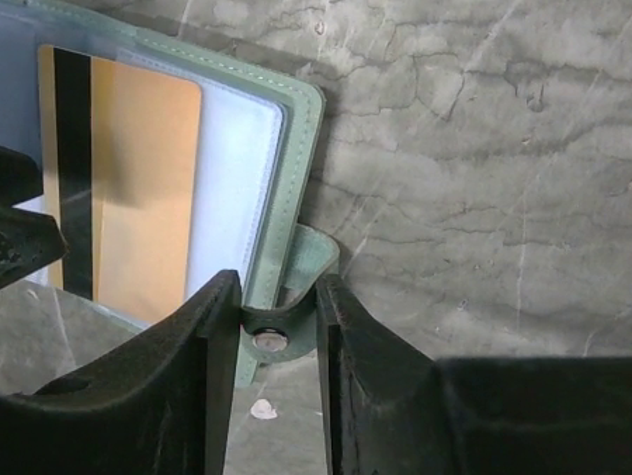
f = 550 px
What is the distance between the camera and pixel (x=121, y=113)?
~6.3 inches
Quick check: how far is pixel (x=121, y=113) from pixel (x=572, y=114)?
~4.8 inches
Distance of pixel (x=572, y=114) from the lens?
~5.0 inches
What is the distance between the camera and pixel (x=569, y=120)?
~5.1 inches
